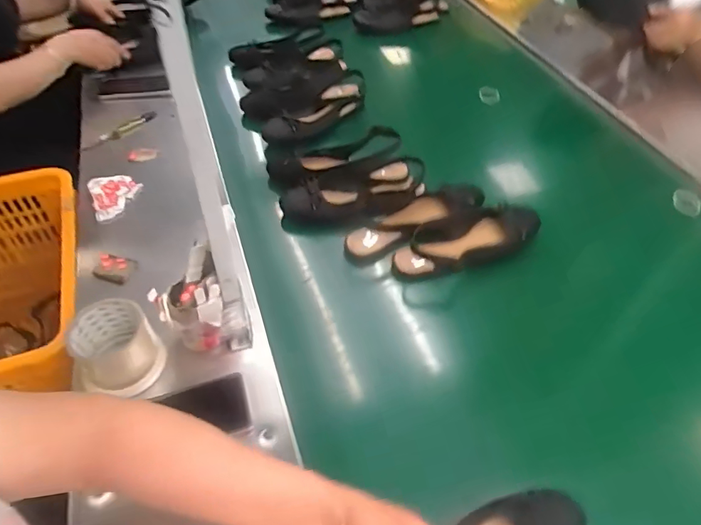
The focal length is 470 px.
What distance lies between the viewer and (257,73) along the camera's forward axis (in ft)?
3.688

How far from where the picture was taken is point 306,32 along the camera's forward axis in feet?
4.302

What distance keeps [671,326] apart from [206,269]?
3.928ft

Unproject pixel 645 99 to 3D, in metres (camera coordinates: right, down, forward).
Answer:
(0.808, -0.445, 1.298)

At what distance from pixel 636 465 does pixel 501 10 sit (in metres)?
1.381

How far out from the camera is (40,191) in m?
0.899

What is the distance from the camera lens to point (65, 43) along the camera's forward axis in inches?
42.02

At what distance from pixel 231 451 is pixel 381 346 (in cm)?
107.9

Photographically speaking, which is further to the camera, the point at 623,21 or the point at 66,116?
the point at 623,21

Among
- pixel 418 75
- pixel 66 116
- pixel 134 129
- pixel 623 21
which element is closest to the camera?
pixel 134 129

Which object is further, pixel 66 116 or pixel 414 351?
pixel 414 351

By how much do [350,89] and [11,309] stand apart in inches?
35.50

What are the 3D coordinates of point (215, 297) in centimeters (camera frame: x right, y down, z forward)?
(-16.0, 4.1, 56.1)

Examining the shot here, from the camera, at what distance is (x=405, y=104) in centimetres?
165.4

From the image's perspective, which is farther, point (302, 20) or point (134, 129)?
point (302, 20)

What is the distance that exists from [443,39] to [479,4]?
0.178 meters

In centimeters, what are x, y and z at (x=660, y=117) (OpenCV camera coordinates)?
(85.2, -40.1, 130.7)

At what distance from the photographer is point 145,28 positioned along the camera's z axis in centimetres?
115.6

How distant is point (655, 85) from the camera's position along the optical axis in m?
1.262

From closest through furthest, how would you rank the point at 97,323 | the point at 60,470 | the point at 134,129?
1. the point at 60,470
2. the point at 97,323
3. the point at 134,129

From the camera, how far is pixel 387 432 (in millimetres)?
1458

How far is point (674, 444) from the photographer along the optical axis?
1.215 meters

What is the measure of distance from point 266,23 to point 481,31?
657 millimetres
